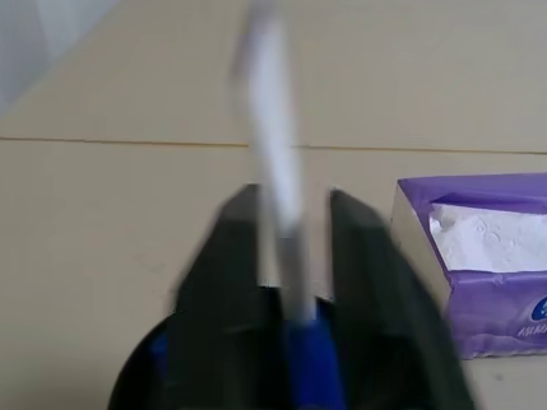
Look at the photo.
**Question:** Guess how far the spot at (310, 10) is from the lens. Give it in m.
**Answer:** 0.748 m

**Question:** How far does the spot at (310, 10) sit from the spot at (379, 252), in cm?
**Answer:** 71.4 cm

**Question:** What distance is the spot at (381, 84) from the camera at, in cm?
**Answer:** 55.1 cm

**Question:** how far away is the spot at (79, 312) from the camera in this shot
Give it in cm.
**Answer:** 31.3 cm

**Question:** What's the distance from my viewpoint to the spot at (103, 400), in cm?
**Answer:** 26.7 cm

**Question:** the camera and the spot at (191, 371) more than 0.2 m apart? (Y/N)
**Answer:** N

